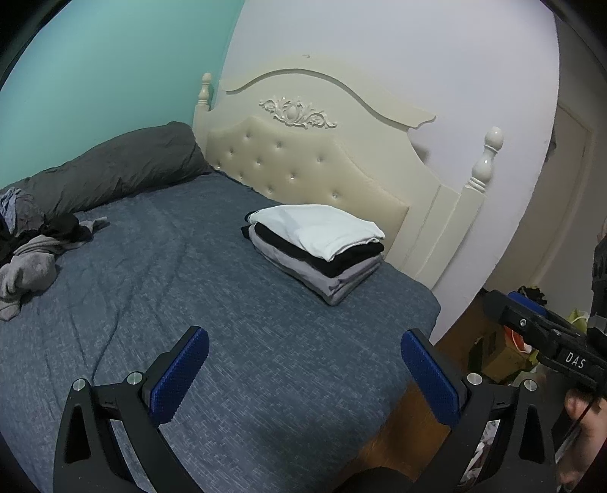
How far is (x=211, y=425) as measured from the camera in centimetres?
32.6

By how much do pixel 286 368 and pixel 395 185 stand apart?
2.240 feet

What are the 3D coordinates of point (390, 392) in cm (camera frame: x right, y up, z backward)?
(20.5, -32.1, -45.8)

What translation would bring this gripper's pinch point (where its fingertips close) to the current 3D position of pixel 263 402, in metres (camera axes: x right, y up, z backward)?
(-0.079, -0.257, -0.265)

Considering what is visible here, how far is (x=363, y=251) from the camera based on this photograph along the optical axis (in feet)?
2.12

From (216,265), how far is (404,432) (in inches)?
44.55

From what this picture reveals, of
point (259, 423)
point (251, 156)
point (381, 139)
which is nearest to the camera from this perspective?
point (259, 423)

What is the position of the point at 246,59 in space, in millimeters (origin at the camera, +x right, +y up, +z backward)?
(-358, 1241, -1053)

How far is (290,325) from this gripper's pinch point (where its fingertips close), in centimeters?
46.7

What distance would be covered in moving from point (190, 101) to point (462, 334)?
8.847 ft

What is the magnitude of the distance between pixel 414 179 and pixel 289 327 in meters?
0.63

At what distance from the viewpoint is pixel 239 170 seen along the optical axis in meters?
1.18

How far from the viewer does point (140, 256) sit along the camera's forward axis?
63.3cm

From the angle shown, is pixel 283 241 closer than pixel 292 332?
No

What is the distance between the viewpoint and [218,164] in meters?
1.26

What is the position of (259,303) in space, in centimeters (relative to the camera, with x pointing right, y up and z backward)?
(-11.8, -12.6, -61.5)

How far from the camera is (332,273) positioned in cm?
60.3

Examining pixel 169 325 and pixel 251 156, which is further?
pixel 251 156

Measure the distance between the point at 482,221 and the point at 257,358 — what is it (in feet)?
2.77

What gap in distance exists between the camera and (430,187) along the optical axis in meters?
0.69

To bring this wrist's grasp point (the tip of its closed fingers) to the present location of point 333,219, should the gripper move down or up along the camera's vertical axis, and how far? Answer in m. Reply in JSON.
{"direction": "up", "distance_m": 0.146}

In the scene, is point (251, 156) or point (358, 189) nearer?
point (358, 189)

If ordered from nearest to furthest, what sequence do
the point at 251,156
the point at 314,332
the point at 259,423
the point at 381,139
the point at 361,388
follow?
the point at 259,423 → the point at 361,388 → the point at 314,332 → the point at 381,139 → the point at 251,156

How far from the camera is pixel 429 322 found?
0.66 m

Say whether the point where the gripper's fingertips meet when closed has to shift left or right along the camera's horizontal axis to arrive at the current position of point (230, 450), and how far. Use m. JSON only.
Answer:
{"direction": "left", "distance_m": 0.127}

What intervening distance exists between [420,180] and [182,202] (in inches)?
39.06

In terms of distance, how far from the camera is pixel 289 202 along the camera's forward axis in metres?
1.06
